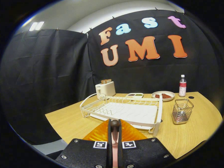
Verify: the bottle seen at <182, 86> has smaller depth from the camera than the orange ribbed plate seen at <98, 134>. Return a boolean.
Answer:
False
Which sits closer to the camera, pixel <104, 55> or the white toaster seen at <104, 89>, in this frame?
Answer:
white toaster seen at <104, 89>
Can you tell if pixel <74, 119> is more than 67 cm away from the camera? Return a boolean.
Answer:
False
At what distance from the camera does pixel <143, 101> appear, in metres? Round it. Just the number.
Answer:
0.51
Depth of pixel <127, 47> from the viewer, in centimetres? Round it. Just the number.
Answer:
81
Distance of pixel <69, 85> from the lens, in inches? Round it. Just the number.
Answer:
38
